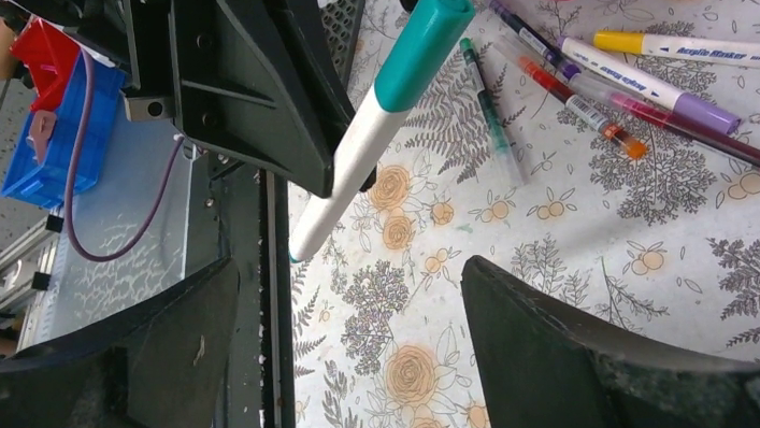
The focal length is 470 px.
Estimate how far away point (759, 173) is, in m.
0.235
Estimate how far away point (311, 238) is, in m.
0.170
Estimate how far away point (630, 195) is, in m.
0.269
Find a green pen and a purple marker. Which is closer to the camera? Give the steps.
Green pen: at (504, 157), depth ≈ 32.1 cm
Purple marker: at (694, 109), depth ≈ 25.4 cm
Depths: 25.4 < 32.1
Closer to the camera: purple marker
